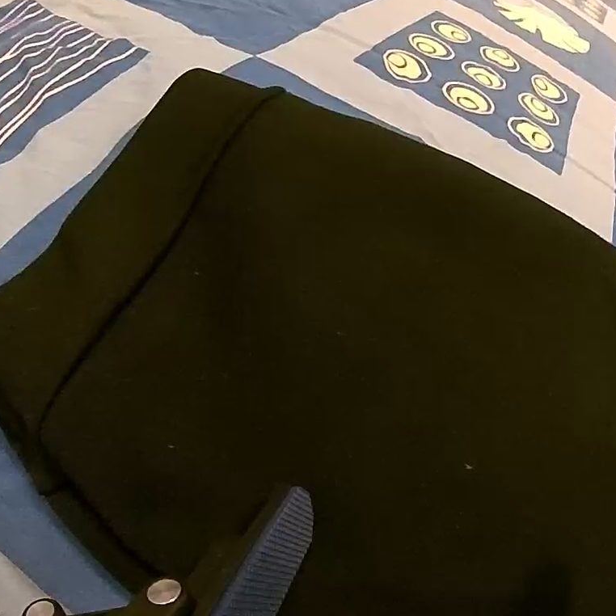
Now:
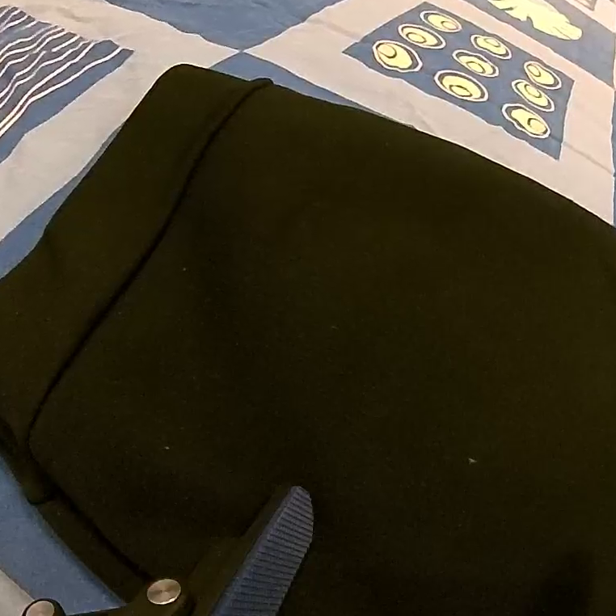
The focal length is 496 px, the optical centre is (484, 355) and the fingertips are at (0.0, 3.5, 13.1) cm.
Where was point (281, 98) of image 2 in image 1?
[294, 107]
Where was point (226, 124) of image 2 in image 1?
[240, 131]
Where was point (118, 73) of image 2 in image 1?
[132, 73]
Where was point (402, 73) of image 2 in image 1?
[411, 83]
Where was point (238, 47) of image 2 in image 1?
[251, 51]
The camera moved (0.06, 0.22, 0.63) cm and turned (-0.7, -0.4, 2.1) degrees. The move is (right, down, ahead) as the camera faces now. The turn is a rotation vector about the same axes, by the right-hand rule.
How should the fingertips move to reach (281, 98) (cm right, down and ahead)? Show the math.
In image 1: (294, 107)
Lens distortion: too large to triangulate
Depth ~ 15.0 cm
Right of the camera ~ -7.3 cm
Down from the camera ~ -9.2 cm
Offset = (right, down, depth) - fingertips = (-7.3, -9.2, 15.0) - (0.0, 3.5, 13.1) = (-7.3, -12.7, 1.9) cm
Between the fingers? no
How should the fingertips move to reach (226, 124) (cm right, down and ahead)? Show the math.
In image 1: (240, 131)
Lens distortion: too large to triangulate
Depth ~ 13.8 cm
Right of the camera ~ -8.7 cm
Down from the camera ~ -7.8 cm
Offset = (right, down, depth) - fingertips = (-8.7, -7.8, 13.8) - (0.0, 3.5, 13.1) = (-8.7, -11.3, 0.7) cm
Between the fingers? no
